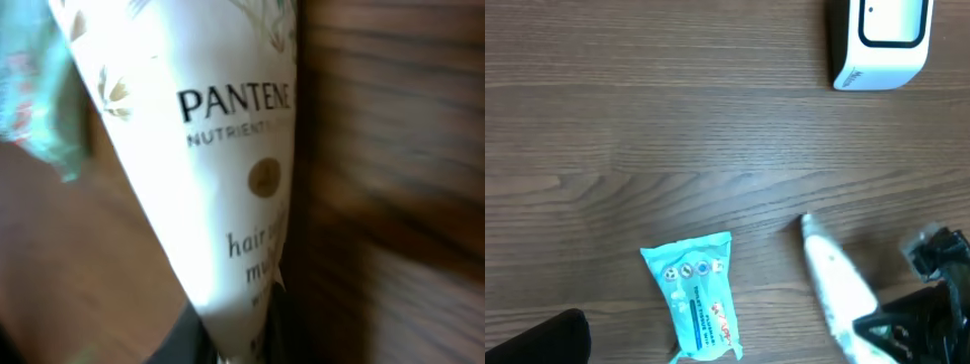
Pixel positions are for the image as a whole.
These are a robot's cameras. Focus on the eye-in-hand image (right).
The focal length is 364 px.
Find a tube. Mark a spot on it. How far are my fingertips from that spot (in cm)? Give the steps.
Where the fingertips would meet: pixel (770, 330), depth: about 9.5 cm
Tube: pixel (837, 292), depth: about 36.6 cm
Forward = object depth - fingertip depth = 36.6 - 9.5 = 27.1 cm
Right of the fingertips: about 6.4 cm
Down from the fingertips: about 5.8 cm
Straight-line distance = sqrt(forward^2 + right^2 + down^2) = sqrt(27.1^2 + 6.4^2 + 5.8^2) = 28.4 cm
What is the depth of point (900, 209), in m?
0.42
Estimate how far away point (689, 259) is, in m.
0.35
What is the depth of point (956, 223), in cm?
43.8
